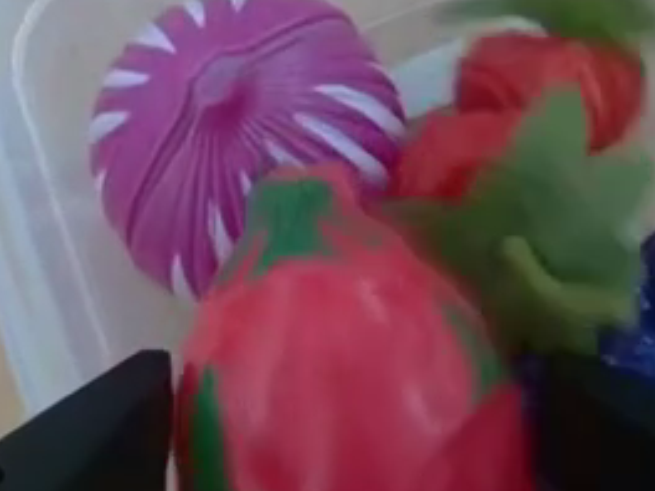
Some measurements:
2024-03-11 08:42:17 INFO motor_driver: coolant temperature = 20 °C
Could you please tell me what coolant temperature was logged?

20 °C

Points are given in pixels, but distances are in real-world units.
how far the spot at (271, 21) from the spot at (155, 321)

6.5 cm

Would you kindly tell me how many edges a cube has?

Twelve edges

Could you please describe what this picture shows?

It shows a close-up of a pale plastic container holding colourful toy-like produce, with a pink and green item near the dark gripper fingers, a purple and white round item behind it, and red items with green leaf-like parts to the right.

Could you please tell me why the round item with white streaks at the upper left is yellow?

It is actually purple rather than yellow.

